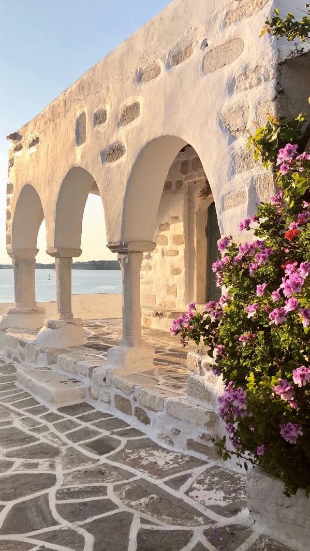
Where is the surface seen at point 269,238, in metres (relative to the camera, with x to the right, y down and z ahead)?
(0.54, -0.17, 2.14)

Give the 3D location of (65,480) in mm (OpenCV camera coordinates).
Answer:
(-550, 1259, 2831)

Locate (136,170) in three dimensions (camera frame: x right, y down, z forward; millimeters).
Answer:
(-161, -932, 4077)

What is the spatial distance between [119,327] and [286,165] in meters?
5.57

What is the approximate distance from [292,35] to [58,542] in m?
2.77

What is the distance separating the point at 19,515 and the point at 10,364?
3889mm

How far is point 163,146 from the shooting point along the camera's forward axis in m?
3.93

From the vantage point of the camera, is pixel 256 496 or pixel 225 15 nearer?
pixel 256 496

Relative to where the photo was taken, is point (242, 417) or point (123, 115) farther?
point (123, 115)

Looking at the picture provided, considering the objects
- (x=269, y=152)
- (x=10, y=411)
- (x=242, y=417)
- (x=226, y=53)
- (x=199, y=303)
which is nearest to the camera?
(x=242, y=417)

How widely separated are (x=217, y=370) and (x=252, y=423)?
353 millimetres

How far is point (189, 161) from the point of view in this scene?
22.1 ft

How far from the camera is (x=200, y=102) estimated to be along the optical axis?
3.19m

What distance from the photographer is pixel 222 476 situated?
2.78 metres

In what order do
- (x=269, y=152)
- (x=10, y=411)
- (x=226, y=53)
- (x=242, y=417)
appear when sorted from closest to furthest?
(x=242, y=417)
(x=269, y=152)
(x=226, y=53)
(x=10, y=411)

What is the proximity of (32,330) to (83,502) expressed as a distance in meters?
4.48

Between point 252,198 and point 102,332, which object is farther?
point 102,332

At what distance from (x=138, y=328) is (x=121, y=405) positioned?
0.77 m

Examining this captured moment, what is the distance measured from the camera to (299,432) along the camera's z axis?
1.70 m

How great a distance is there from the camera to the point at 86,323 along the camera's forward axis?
314 inches

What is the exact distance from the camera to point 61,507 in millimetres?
2503

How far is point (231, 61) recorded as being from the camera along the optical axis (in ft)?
9.59

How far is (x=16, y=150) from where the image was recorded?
6.92 metres
